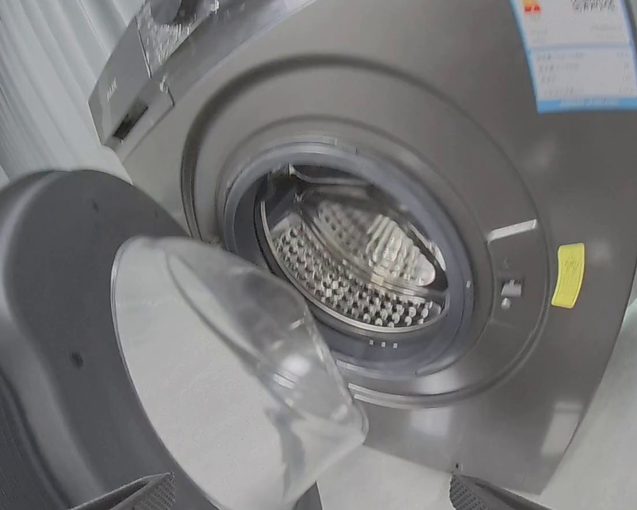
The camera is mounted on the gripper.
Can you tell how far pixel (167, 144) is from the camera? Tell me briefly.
Pixel (167, 144) sits about 0.345 m away.
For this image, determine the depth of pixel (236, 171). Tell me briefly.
Roughly 0.320 m from the viewpoint.
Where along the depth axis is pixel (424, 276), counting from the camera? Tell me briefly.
Depth: 0.611 m.
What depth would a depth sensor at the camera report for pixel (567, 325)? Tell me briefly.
0.205 m.
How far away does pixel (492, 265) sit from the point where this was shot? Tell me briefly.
Depth: 0.229 m.
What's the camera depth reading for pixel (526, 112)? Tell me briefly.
Pixel (526, 112) sits about 0.160 m away.
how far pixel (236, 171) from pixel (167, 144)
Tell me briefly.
Roughly 0.111 m.
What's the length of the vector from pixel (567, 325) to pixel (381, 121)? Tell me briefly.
About 0.222 m, straight-line.
